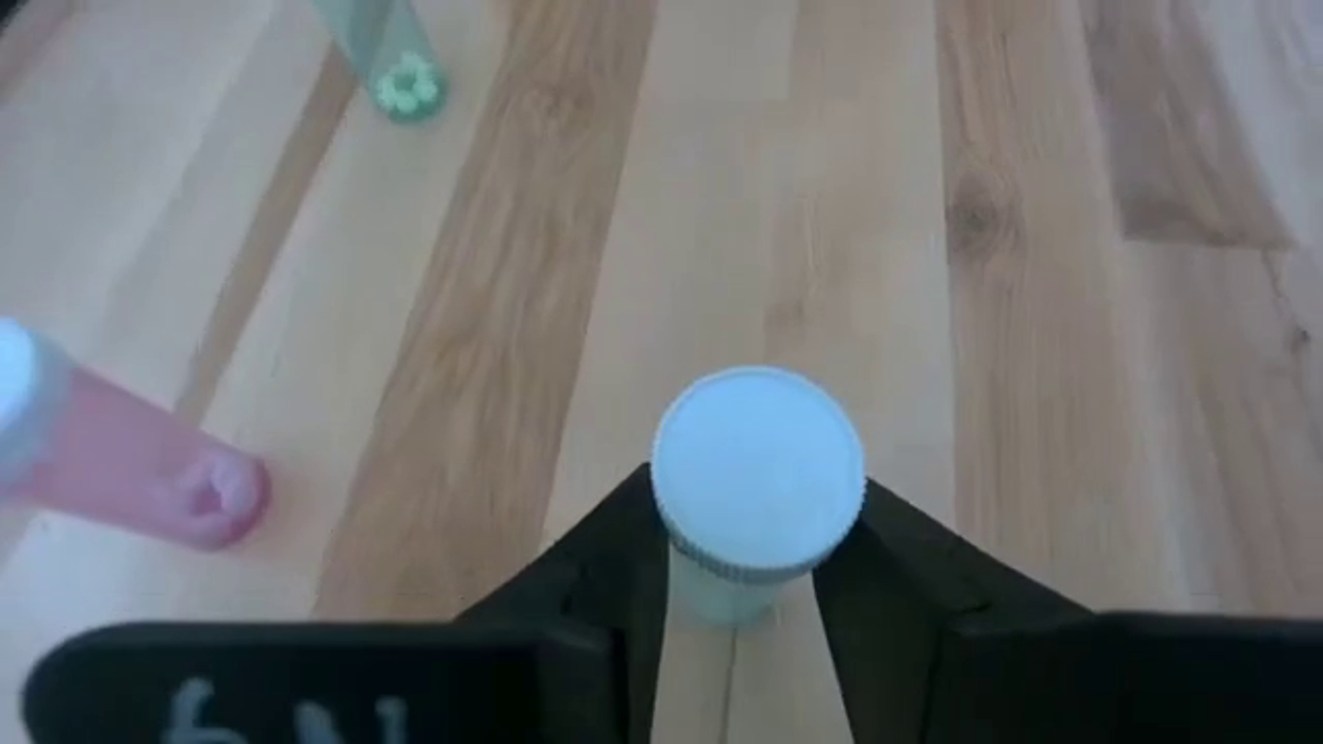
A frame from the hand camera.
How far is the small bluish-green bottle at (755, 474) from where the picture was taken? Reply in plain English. Relative to the camera, the small bluish-green bottle at (755, 474) sits at a depth of 8.4 cm.
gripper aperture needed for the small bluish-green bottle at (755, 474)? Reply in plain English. The width of the small bluish-green bottle at (755, 474) is 2.8 cm.
